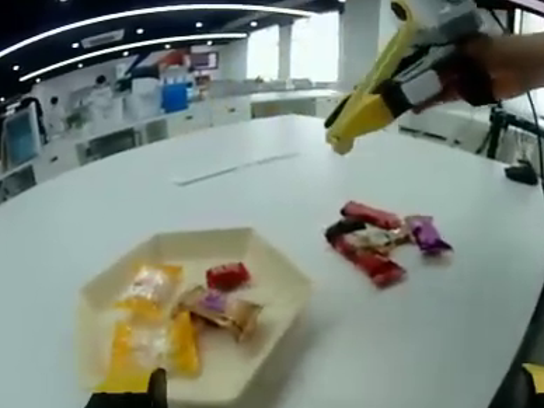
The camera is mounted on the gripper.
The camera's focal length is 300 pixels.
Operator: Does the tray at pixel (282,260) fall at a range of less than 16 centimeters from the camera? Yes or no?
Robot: No.
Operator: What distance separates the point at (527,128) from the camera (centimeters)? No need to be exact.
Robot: Approx. 63 centimeters.
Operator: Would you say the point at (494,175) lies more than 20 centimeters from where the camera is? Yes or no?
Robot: Yes.
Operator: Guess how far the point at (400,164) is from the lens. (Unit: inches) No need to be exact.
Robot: Approx. 24 inches.
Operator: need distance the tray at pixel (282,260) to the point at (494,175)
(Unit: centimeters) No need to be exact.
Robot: Approx. 59 centimeters.
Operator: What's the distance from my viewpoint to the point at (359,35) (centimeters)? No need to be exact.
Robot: Approx. 394 centimeters.
